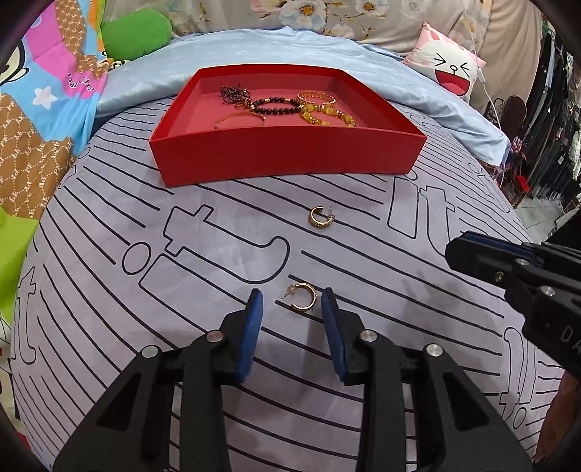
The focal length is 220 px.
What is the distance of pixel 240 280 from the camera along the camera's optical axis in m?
0.132

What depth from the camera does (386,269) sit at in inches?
5.76

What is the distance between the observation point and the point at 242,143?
15.0cm

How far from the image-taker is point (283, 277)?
0.136 metres

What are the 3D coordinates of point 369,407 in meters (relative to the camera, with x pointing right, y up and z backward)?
(0.022, -0.049, -0.046)

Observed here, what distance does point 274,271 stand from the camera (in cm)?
13.8

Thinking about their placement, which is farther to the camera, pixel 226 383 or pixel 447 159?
pixel 447 159

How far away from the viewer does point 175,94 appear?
0.285 metres

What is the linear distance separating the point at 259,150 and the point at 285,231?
64mm

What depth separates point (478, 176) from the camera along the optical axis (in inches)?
9.77

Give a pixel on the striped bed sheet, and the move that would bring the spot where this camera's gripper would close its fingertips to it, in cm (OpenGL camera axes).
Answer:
[109,291], offset (-12.5, -0.3, 1.7)

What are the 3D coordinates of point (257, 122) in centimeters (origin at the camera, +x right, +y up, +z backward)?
(-4.0, 13.6, -24.2)

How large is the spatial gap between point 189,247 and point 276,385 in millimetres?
103

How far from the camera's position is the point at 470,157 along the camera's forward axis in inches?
11.36

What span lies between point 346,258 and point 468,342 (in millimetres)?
122

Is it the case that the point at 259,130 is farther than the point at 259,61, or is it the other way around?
the point at 259,61

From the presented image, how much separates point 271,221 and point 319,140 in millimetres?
73
